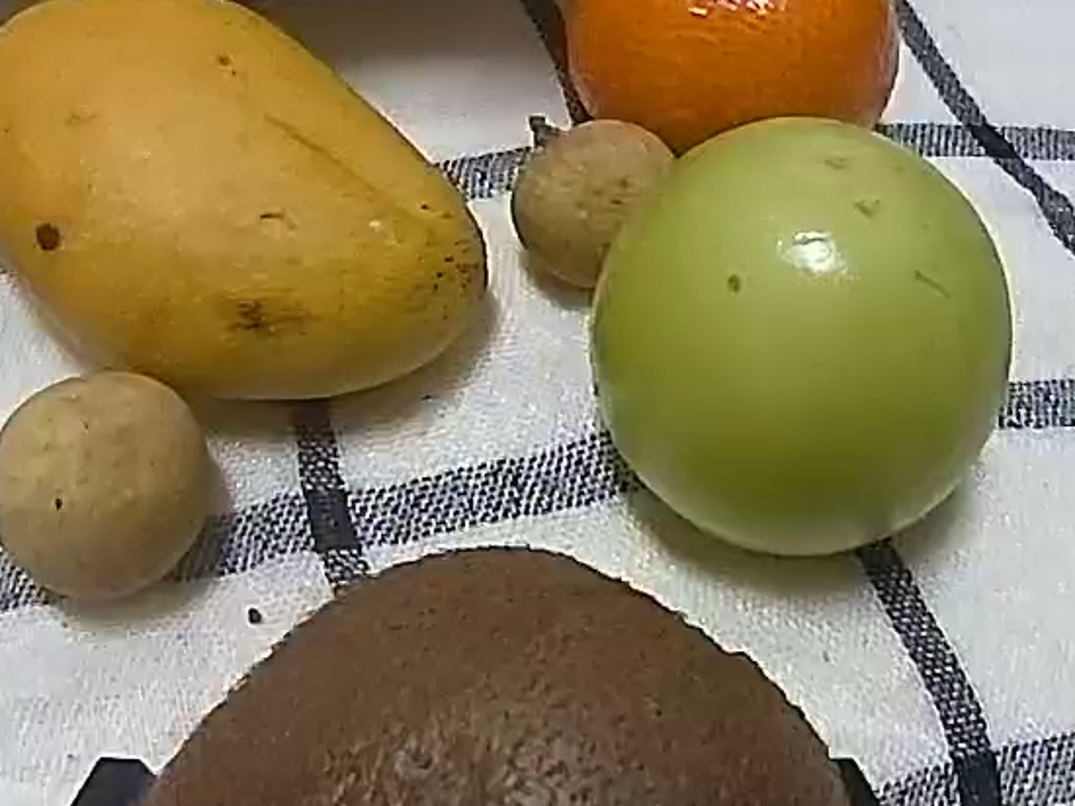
<question>If you kept only the pixel columns with index below width / 2, would the yellow mango still be visible?</question>
<answer>yes</answer>
<question>If a detector's box slid from the orange at (731, 4) onto the yellow mango by mistake, did it slide right or left?</question>
<answer>left</answer>
<question>Suppose the orange at (731, 4) gets bumped rightward in the photo. Does that move it toward the centre?</question>
<answer>no</answer>
